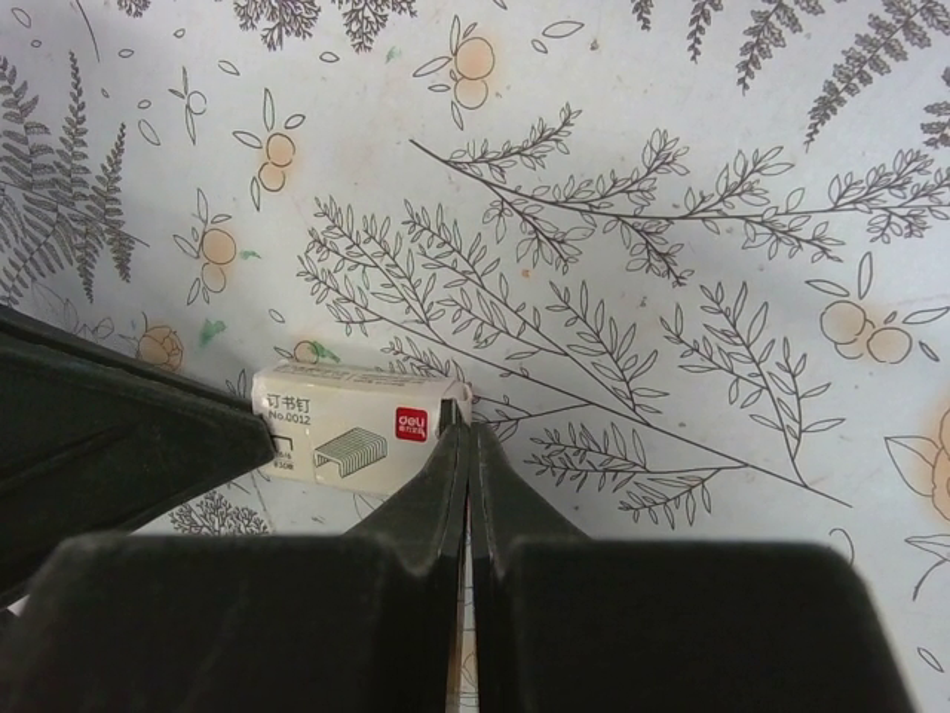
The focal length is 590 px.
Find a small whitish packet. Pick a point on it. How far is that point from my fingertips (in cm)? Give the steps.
Where the fingertips would meet: at (470, 438), depth: about 14.9 cm
Small whitish packet: at (351, 427), depth: about 15.4 cm
Ahead = object depth - fingertip depth = 15.4 - 14.9 = 0.5 cm
Right of the fingertips: about -3.1 cm
Down from the fingertips: about -0.2 cm
Total distance = sqrt(ahead^2 + right^2 + down^2) = sqrt(0.5^2 + (-3.1)^2 + (-0.2)^2) = 3.1 cm
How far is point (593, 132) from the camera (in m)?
0.14
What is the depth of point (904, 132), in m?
0.12
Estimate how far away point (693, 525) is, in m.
0.15
